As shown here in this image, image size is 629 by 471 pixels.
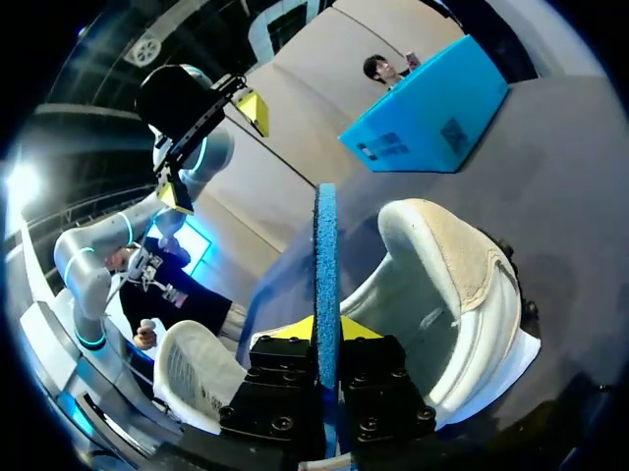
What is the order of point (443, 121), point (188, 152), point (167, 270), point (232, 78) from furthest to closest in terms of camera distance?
point (167, 270)
point (443, 121)
point (188, 152)
point (232, 78)

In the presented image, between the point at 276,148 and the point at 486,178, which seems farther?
the point at 276,148

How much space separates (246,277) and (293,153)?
129.8 centimetres

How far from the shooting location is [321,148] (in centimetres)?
150.2

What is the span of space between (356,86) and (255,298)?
5.593 ft

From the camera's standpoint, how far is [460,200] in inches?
8.34

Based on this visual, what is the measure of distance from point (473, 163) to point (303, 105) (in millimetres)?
1593

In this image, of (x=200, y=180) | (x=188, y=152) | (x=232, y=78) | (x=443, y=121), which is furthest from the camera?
(x=200, y=180)

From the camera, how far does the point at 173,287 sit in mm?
795

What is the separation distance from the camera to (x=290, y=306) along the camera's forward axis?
1.370ft

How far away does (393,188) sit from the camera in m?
0.390

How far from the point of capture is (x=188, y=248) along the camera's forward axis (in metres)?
1.706

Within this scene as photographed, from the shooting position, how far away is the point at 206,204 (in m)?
1.734

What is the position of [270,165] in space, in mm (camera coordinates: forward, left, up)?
(1465, 442, 582)

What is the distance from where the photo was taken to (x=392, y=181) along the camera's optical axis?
0.421 meters

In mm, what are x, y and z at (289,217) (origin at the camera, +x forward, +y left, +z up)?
(1727, 332, 204)

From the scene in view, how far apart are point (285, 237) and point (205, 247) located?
821mm

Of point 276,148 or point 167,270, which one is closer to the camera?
point 167,270

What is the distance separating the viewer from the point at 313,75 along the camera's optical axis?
132.9 centimetres

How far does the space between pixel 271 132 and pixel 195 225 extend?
1163 millimetres

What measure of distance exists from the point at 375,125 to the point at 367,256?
227 mm

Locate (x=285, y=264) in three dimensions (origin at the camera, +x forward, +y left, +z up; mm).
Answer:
(688, 146, -78)

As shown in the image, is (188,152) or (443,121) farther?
(443,121)
